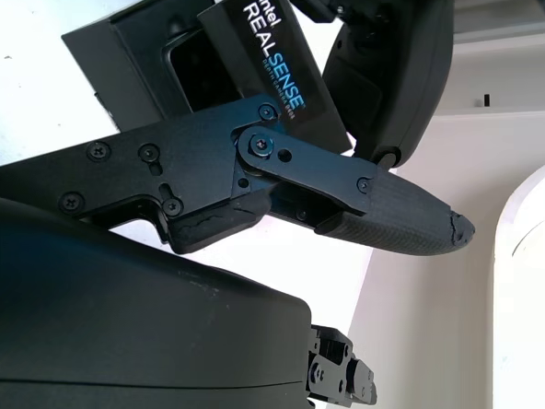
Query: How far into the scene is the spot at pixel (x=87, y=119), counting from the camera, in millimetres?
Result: 209 millimetres
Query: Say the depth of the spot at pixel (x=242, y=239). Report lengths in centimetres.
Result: 36.8 centimetres
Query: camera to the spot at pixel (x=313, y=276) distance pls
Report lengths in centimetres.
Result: 56.6 centimetres
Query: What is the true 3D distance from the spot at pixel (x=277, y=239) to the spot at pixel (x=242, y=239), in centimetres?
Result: 8.1 centimetres
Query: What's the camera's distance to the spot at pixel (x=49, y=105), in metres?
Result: 0.190 metres
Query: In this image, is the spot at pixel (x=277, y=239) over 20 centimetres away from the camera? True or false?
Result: True
